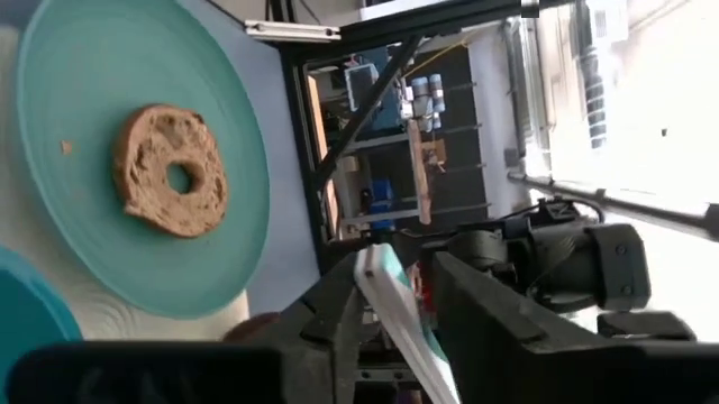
Please report the distance between the fingertips and the bagel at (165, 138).
Answer: The fingertips are 0.228 m from the bagel.
